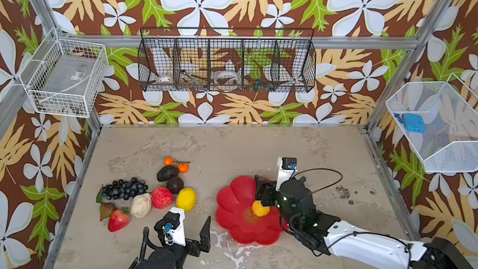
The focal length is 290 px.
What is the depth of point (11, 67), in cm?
75.0
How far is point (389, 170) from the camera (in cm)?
114.3
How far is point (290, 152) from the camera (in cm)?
113.3
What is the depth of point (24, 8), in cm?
80.3
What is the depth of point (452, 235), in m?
0.820
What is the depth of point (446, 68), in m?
0.848
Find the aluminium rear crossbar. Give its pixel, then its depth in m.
(83, 40), 0.928 m
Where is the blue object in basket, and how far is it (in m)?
(412, 122), 0.874 m
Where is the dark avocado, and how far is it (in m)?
(164, 173), 1.021 m
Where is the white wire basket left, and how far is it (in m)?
(65, 77), 0.869 m
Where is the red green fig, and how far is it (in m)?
(106, 209), 0.935 m
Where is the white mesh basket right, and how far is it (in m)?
(459, 135), 0.793 m
